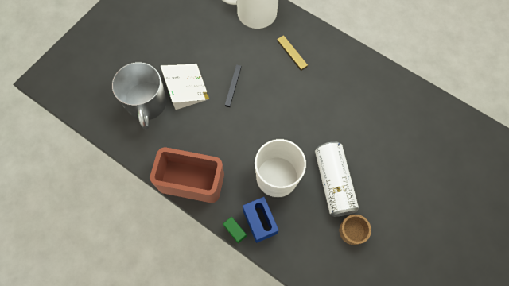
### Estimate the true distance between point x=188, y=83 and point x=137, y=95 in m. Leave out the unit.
0.107

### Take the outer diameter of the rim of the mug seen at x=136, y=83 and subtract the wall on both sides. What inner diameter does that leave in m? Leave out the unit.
0.089

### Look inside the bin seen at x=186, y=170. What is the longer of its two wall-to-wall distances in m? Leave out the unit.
0.105

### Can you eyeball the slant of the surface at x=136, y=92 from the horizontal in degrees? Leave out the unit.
0

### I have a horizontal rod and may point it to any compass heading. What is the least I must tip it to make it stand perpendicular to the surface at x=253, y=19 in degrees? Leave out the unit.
1

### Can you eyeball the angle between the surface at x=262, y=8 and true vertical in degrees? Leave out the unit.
1

